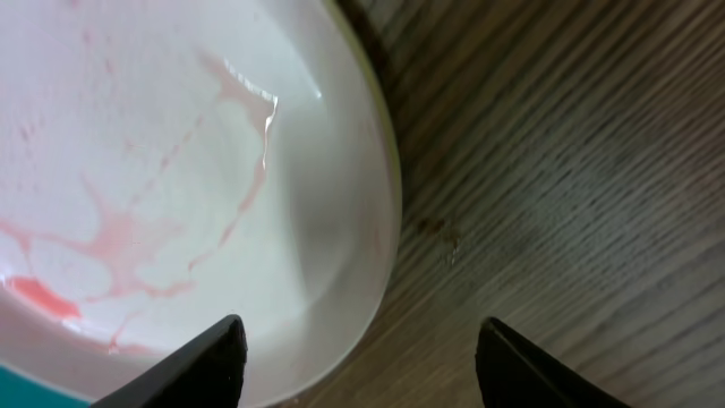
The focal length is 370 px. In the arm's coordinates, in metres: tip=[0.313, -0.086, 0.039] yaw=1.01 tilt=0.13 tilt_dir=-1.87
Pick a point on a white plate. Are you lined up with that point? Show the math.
White plate: pixel (199, 193)
Spot straight below the gripper: (372, 259)
Offset right in the picture ≈ -0.062 m
Offset up in the picture ≈ 0.019 m
Picture right, in the arm's axes = (cos(yaw), sin(yaw)) = (cos(1.01), sin(1.01)) = (0.532, 0.847)
Picture up, in the arm's axes = (-sin(yaw), cos(yaw)) = (-0.847, 0.532)
Move = offset right × picture right + offset up × picture up = -0.062 × (0.532, 0.847) + 0.019 × (-0.847, 0.532) = (-0.049, -0.042) m
Goal = tip + move = (0.313, -0.086) + (-0.049, -0.042) = (0.264, -0.128) m
Length of the move = √((-0.049)² + (-0.042)²) = 0.065 m
Lined up (within 0.02 m)? 0.065 ≥ 0.02, so no
